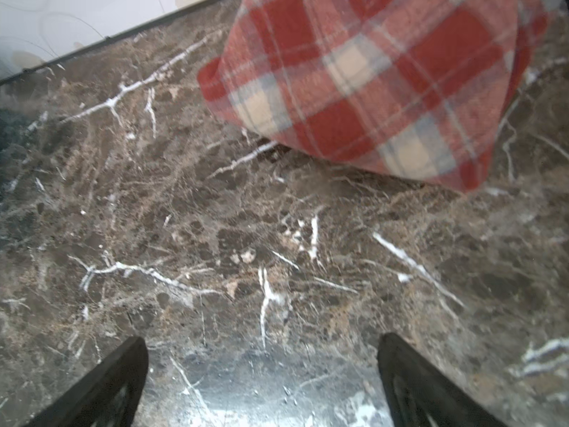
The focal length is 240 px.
Query: How far is the spot at pixel x=263, y=110 from where the picture was taken?
Result: roughly 20.3 cm
Query: Say how far the spot at pixel x=516, y=403 is from the plaid skirt @ x=376, y=88.
Result: roughly 24.5 cm
Query: Determine whether the spot at pixel x=414, y=357 is located at a distance greater than 20 cm from the camera. Return a boolean.
Result: false
Query: How far does the camera sit from the plaid skirt @ x=376, y=88?
Result: roughly 20.2 cm
Query: How far away does the spot at pixel x=516, y=403 sit from the point where this was shot?
Result: roughly 19.1 cm
